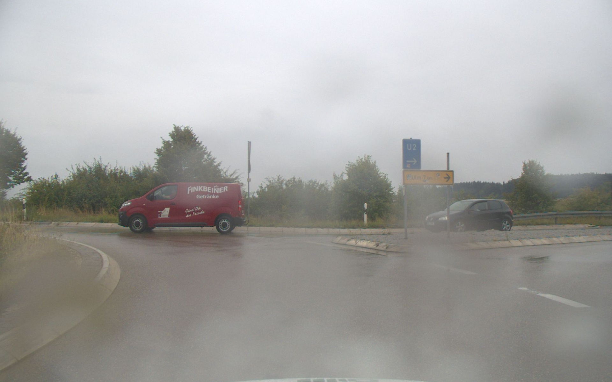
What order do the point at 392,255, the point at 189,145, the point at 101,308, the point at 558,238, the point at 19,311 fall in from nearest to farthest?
1. the point at 19,311
2. the point at 101,308
3. the point at 392,255
4. the point at 558,238
5. the point at 189,145

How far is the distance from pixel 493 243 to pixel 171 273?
9789 millimetres

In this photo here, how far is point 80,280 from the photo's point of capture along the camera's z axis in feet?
25.4

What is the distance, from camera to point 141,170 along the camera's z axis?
35557 mm

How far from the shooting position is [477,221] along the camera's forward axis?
15696 millimetres

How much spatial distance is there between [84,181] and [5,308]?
29.8m

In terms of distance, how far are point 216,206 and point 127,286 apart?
11844 millimetres

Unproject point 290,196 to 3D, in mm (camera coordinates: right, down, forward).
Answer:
(-1451, 602, 36916)

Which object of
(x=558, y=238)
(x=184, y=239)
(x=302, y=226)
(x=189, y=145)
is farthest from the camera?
(x=189, y=145)

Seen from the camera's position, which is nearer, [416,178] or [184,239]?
[416,178]

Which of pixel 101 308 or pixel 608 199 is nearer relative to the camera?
pixel 101 308

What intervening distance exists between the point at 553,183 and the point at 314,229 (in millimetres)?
24684

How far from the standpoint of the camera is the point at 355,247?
15.7 metres

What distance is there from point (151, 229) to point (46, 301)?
1365 centimetres

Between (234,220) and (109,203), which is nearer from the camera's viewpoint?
(234,220)

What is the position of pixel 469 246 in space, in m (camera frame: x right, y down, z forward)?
(4.43, 1.55, 14.39)

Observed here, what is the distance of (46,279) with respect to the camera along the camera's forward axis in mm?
7263

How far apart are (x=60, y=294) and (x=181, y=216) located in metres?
13.1

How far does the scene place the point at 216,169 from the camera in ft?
102

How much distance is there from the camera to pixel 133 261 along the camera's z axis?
1109cm

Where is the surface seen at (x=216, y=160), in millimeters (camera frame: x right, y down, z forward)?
(-5807, -1592, 31568)

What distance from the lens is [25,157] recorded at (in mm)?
33949

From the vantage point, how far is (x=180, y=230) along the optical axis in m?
21.4
